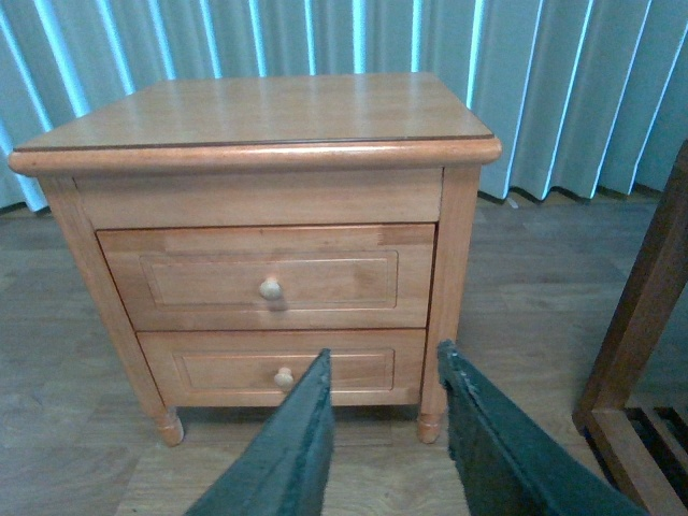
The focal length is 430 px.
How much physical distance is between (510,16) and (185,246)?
1153 millimetres

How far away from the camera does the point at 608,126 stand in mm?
1311

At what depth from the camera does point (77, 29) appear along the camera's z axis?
110.5 centimetres

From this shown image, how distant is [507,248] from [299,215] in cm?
88.9

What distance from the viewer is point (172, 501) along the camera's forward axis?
61.1cm

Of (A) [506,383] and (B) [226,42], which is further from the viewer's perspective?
(B) [226,42]

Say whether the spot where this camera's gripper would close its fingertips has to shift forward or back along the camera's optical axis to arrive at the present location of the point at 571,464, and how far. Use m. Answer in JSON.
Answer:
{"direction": "back", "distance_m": 0.037}

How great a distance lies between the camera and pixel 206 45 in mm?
1155

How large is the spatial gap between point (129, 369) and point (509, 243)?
3.290ft

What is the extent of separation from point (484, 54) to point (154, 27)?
92.1 cm

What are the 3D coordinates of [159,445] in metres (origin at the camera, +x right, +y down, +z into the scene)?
(-0.301, 0.297, 0.690)

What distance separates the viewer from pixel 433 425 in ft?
2.106

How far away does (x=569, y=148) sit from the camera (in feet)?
4.650

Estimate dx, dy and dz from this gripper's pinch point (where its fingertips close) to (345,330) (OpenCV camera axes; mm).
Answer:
(-7, 61, 432)

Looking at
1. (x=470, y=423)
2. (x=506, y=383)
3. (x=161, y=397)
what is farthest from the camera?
(x=506, y=383)

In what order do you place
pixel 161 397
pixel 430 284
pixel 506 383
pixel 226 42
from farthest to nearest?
pixel 226 42 → pixel 506 383 → pixel 161 397 → pixel 430 284

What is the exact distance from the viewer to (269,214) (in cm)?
44.5

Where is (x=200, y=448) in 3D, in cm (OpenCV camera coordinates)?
(-23.2, 29.8, 68.1)

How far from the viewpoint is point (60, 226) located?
1.501 feet

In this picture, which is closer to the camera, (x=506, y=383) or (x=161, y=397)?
(x=161, y=397)

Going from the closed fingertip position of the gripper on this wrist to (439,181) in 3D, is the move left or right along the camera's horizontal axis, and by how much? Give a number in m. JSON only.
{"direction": "right", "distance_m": 0.085}

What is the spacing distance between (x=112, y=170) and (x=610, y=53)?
4.546 ft

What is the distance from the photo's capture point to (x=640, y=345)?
598mm

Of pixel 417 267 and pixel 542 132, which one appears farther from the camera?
pixel 542 132

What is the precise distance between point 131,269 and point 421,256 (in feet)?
1.078

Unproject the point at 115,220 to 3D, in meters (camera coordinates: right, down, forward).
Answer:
(-0.244, -0.045, 0.453)

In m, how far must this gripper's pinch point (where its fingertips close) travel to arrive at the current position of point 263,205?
0.360
